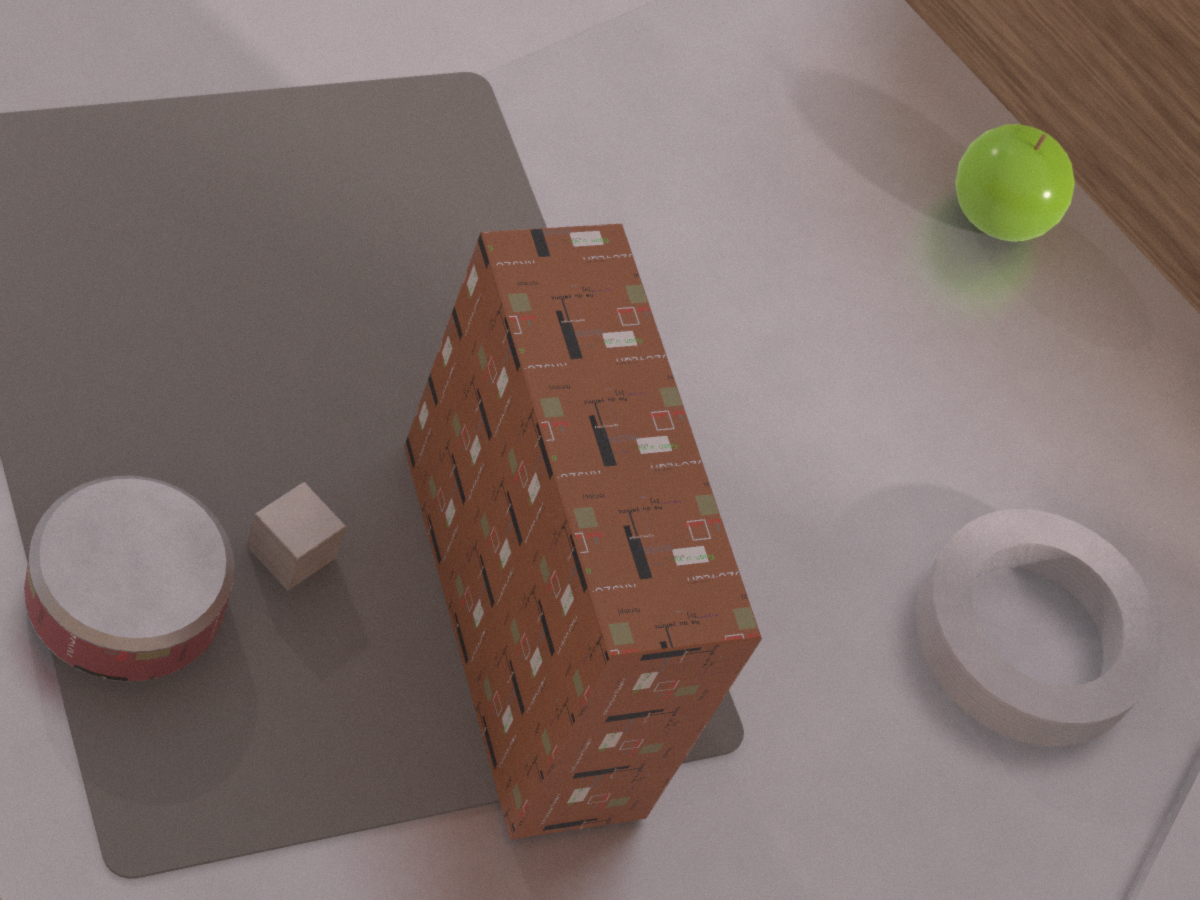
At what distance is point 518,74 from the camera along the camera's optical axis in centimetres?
130.0

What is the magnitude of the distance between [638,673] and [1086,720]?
0.29 metres

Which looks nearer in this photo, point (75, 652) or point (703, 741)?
point (75, 652)

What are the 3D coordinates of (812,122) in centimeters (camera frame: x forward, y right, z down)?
(133.6, 11.3, -17.5)

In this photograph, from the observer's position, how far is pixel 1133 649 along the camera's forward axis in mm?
1169

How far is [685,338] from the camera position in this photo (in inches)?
48.53

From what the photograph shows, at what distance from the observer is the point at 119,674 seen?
104.1cm

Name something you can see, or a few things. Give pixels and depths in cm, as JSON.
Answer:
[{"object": "box", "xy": [574, 531], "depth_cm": 95.2}, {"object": "cube", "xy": [295, 536], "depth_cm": 107.8}]

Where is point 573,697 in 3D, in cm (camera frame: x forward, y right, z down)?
(96.7, -1.0, 9.6)

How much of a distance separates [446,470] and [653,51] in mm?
340

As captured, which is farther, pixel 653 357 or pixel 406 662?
pixel 406 662

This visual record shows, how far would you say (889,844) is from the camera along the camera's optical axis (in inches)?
43.55

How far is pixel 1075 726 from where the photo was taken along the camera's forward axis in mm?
1141

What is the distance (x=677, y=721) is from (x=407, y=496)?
8.04 inches

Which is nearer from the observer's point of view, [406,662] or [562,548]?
[562,548]

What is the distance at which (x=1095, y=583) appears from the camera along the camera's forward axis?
119.3 centimetres

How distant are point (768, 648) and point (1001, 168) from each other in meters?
0.30

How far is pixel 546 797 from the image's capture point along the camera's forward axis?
40.43 inches
